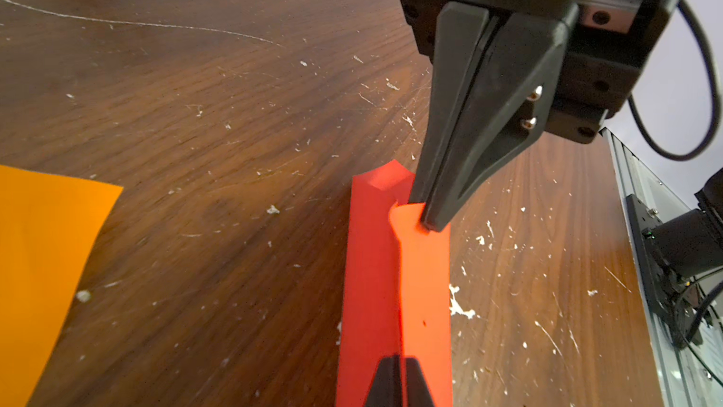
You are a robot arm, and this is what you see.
If this photo were printed on thin paper and viewed from the front, which side would the paper at <18, 221> be on, left or right? Answer in JSON.
Answer:
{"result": "left"}
Moving sideways, through which edge could the paper at <18, 221> leave the frame after the shorter trip: left or right? Answer in JSON.
Answer:
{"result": "left"}
